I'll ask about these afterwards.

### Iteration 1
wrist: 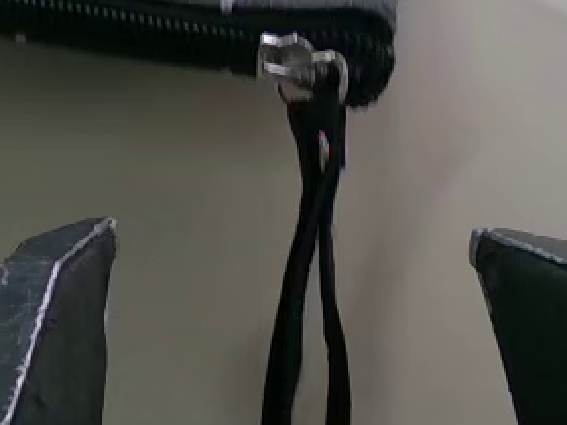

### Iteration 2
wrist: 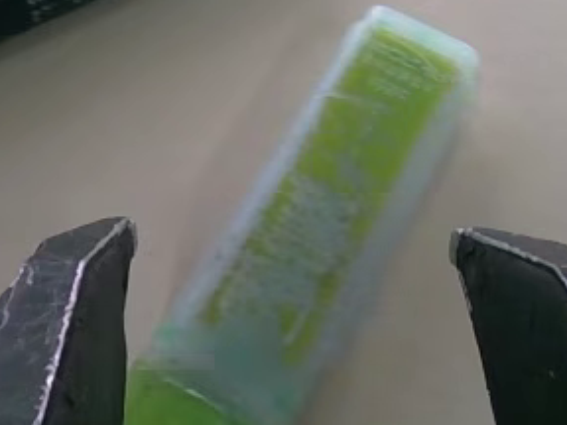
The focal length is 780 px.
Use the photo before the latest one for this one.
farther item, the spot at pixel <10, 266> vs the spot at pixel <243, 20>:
The spot at pixel <243, 20>
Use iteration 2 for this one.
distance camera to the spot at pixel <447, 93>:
13.6 cm
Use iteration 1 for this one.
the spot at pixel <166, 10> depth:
13.2 cm
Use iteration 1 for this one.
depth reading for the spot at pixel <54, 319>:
6.9 cm
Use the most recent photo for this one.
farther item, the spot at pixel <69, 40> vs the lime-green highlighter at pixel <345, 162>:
The spot at pixel <69, 40>
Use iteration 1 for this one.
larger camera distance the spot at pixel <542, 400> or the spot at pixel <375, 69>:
The spot at pixel <375, 69>
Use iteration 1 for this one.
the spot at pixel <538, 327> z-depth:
8.6 cm
